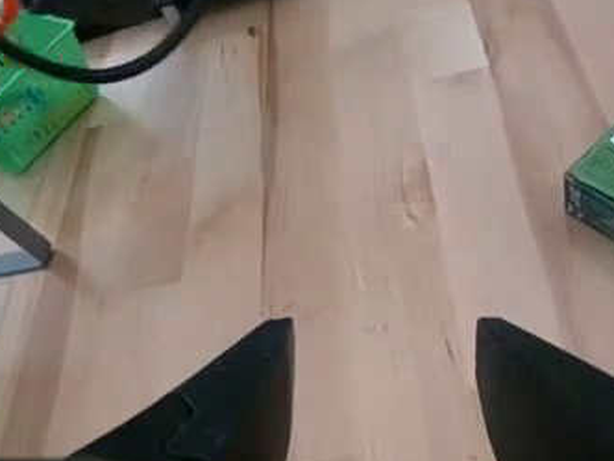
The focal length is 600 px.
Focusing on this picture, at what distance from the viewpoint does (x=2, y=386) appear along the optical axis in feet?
1.063

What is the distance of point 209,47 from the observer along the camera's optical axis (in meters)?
0.449

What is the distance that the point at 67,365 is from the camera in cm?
31.7

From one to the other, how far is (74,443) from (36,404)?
0.038 m

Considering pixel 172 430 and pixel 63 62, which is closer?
pixel 172 430

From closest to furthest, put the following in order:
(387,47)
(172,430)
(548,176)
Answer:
(172,430)
(548,176)
(387,47)

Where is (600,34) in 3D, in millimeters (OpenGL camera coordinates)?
(165, 110, -331)

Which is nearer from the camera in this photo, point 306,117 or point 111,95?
point 306,117

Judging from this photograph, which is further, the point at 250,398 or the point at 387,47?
the point at 387,47

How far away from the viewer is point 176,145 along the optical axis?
15.58 inches

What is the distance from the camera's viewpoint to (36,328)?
34.1 cm

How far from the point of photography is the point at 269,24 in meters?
0.443

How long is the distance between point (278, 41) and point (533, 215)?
9.15 inches

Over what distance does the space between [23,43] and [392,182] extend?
1.073 ft

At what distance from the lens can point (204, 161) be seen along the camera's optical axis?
0.377 meters

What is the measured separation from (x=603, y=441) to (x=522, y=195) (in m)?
0.237

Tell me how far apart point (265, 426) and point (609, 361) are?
19.2 cm

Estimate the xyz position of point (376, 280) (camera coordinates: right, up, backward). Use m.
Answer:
(0.033, -0.024, -0.285)

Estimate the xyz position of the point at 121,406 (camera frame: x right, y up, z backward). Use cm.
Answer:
(-9.0, -8.5, -29.1)

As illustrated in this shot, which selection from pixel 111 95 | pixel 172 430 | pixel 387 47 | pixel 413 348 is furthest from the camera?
pixel 111 95

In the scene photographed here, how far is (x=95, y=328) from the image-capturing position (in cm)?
32.6

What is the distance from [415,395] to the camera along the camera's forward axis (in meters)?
0.245

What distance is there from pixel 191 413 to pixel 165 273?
0.270 metres
